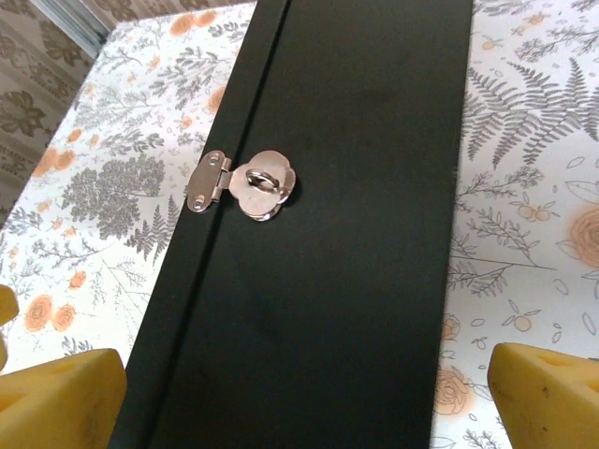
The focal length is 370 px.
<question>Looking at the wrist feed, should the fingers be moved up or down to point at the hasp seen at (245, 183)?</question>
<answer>Up.</answer>
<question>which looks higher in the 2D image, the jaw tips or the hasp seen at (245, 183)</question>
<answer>The hasp seen at (245, 183).</answer>
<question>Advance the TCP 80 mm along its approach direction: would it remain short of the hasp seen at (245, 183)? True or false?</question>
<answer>False.</answer>
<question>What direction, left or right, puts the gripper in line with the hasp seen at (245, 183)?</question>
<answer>Left.</answer>
